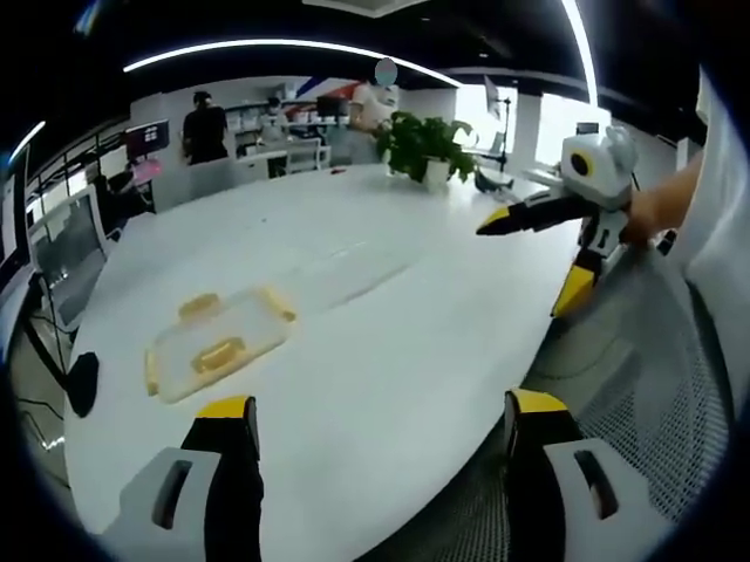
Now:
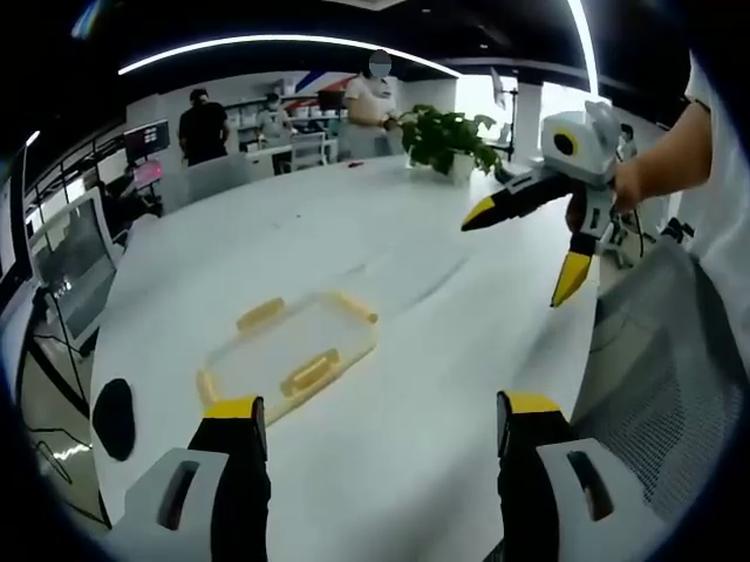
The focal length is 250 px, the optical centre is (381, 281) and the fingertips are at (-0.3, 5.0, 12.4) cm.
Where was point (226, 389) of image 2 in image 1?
[163, 365]
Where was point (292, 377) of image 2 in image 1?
[200, 357]
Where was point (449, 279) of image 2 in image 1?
[384, 282]
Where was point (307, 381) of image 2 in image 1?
[214, 362]
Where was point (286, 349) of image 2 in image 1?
[213, 337]
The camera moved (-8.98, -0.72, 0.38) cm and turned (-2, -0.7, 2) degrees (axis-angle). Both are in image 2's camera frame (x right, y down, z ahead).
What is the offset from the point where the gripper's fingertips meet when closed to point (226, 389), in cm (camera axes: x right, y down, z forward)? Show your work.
Same point in image 1: (163, 365)
Lens distortion: too large to triangulate
Estimated depth: about 19.2 cm
Right of the camera: about -15.2 cm
Down from the camera: about 10.5 cm
Offset = (right, down, depth) - fingertips = (-15.2, 10.5, 19.2) - (-0.3, 5.0, 12.4) = (-14.9, 5.5, 6.8) cm
Between the fingers? no
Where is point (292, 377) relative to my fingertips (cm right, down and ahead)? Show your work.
Same point in image 1: (200, 357)
Lens distortion: too large to triangulate
Estimated depth: about 17.7 cm
Right of the camera: about -7.0 cm
Down from the camera: about 7.5 cm
Offset = (right, down, depth) - fingertips = (-7.0, 7.5, 17.7) - (-0.3, 5.0, 12.4) = (-6.7, 2.5, 5.3) cm
Between the fingers? no
